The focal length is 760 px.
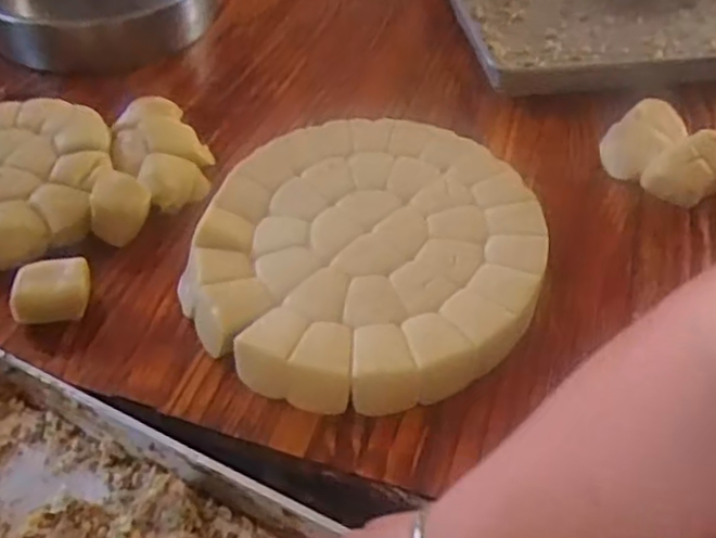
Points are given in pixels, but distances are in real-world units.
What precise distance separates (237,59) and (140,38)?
131 mm

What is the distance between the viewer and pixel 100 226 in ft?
2.394

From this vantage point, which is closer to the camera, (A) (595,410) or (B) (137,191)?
(A) (595,410)

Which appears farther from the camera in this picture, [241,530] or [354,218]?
[354,218]

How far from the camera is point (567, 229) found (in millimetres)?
746

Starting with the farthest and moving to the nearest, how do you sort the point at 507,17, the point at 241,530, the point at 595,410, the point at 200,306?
the point at 507,17, the point at 200,306, the point at 241,530, the point at 595,410

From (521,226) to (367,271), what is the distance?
0.149 m

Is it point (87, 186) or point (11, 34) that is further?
point (11, 34)

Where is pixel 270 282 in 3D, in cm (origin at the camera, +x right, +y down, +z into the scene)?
(-7.5, 1.2, 65.3)

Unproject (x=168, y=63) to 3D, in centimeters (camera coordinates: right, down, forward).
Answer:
(-23.8, -25.8, 95.2)

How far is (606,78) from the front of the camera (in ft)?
2.869

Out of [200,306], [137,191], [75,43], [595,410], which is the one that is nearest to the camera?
[595,410]

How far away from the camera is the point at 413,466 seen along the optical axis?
0.568 metres

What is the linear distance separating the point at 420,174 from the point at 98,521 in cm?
41.6

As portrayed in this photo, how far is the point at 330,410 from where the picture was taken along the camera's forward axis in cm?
60.4

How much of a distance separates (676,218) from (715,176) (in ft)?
0.192

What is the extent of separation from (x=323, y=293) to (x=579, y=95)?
451mm

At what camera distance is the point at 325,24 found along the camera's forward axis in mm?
1026

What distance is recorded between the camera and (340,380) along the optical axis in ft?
1.924

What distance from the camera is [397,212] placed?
70.4 cm

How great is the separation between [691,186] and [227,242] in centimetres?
46.0

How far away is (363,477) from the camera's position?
1.862ft

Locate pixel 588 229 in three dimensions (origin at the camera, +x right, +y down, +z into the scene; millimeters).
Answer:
(227, -39, 746)
